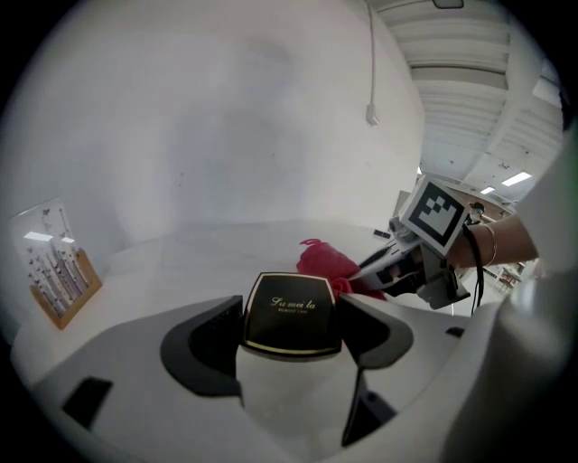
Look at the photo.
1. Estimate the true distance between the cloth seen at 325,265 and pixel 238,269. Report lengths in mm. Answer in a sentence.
A string stretched from the cloth seen at 325,265 to pixel 238,269 would measure 148 millimeters.
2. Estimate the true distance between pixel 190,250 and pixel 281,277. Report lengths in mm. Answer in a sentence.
A string stretched from pixel 190,250 to pixel 281,277 would measure 242 millimeters.
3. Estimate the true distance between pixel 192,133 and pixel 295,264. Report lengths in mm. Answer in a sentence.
A string stretched from pixel 192,133 to pixel 295,264 would measure 375 millimeters.
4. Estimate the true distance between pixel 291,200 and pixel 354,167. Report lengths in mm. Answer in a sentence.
A string stretched from pixel 291,200 to pixel 354,167 would measure 387 millimeters.
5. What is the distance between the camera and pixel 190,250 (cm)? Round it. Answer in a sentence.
Measured from the camera, pixel 190,250 is 25 centimeters away.
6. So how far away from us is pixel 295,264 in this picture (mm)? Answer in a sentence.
Pixel 295,264 lies at roughly 264 millimeters from the camera.
